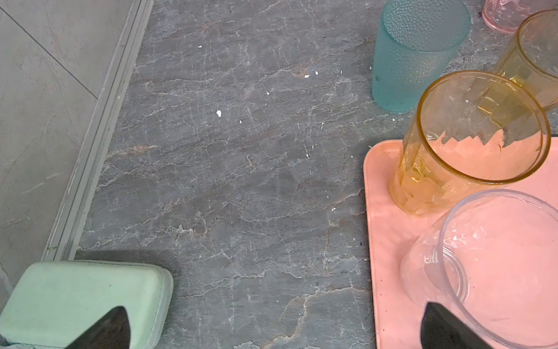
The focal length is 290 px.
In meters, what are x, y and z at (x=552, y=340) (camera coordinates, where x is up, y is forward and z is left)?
(-0.083, 0.163, -0.147)

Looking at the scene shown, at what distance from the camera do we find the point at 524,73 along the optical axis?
28.0 centimetres

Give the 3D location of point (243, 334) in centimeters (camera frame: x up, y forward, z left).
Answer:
(-15.0, 30.3, 3.6)

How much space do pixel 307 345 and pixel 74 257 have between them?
0.283 metres

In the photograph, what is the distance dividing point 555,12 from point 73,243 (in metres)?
0.584

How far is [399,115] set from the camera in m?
0.365

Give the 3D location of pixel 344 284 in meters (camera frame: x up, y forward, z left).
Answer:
(-0.105, 0.308, -0.067)

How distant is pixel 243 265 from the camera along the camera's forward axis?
0.325m

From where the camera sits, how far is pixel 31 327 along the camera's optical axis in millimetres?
287

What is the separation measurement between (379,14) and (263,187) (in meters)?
0.297

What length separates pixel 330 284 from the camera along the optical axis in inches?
12.16

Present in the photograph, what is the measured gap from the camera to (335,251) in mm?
319

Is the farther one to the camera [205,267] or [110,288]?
[205,267]

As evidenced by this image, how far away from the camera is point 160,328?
0.946 feet

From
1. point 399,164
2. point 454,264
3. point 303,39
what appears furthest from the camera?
point 303,39

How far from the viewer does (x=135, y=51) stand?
451mm

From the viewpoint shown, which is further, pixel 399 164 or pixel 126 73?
pixel 126 73

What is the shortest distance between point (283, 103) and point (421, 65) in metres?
0.171

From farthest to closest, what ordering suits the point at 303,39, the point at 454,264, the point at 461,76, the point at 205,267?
1. the point at 303,39
2. the point at 205,267
3. the point at 454,264
4. the point at 461,76

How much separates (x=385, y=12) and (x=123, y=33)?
473 millimetres

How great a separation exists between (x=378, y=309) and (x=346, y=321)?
1.28 inches

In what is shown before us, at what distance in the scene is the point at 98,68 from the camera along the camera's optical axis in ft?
1.572

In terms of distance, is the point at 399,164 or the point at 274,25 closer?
the point at 399,164
